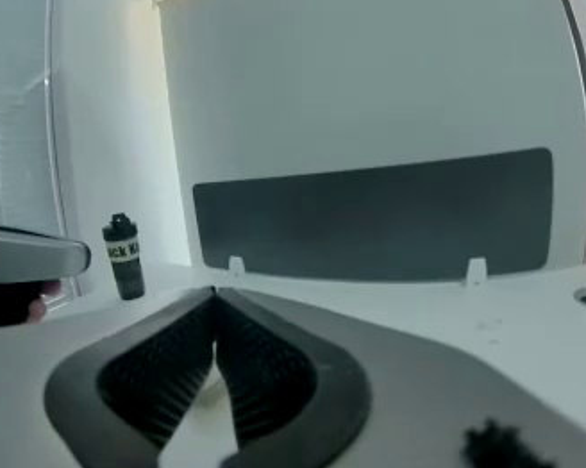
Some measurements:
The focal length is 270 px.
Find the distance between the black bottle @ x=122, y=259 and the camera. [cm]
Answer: 56.4 centimeters
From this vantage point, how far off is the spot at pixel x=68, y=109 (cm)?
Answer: 51.2 centimeters
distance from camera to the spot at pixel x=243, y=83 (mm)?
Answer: 725 millimeters
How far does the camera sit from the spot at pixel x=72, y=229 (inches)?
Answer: 23.0 inches
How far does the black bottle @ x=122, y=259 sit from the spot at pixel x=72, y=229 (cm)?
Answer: 20.3 centimeters
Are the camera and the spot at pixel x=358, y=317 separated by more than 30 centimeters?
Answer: yes
